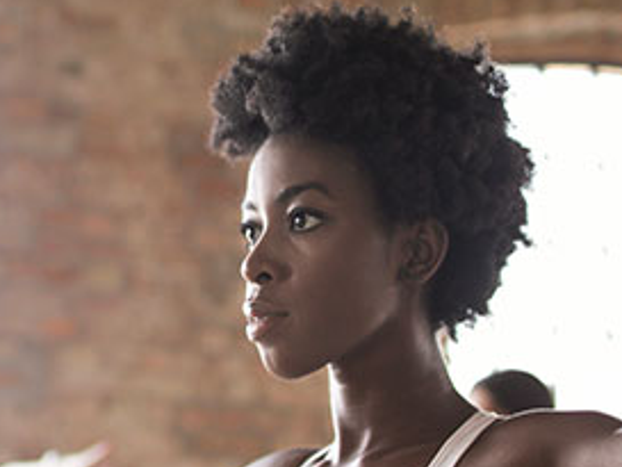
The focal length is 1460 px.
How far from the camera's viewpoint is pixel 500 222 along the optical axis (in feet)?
5.42

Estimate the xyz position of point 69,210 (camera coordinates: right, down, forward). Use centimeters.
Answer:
(-79, -8, 479)

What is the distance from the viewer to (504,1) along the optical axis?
615 cm

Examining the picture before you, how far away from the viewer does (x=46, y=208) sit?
187 inches

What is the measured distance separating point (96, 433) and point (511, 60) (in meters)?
2.77

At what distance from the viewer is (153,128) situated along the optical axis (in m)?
5.03

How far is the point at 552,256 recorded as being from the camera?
6.65 m

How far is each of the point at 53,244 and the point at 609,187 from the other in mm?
3107

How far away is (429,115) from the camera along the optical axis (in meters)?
1.59

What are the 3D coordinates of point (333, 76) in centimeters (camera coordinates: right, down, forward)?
(2, -17, 161)

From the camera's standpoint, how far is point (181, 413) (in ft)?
16.1

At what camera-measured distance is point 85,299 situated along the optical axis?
476cm

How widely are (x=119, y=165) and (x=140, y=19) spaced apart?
53 centimetres

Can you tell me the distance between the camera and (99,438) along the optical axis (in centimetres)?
470

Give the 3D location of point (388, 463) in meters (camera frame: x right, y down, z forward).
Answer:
(0.08, 0.24, 1.54)

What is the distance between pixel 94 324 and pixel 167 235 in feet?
1.41

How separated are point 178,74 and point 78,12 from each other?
420mm

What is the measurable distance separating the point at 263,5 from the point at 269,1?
0.04 m
